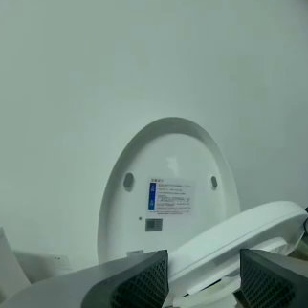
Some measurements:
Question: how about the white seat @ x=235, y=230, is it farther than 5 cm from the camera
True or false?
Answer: True.

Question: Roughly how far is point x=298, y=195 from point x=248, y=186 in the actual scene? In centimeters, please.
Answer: In the real scene, point x=298, y=195 and point x=248, y=186 are separated by 47.1 cm, point to point.

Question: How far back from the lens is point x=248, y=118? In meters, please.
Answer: The distance between the lens and point x=248, y=118 is 0.501 m.

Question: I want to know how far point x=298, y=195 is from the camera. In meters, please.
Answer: The camera sees point x=298, y=195 at a depth of 0.555 m.

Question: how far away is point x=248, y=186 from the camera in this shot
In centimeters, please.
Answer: Point x=248, y=186 appears at a camera distance of 52.1 cm.

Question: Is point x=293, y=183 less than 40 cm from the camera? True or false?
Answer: False.

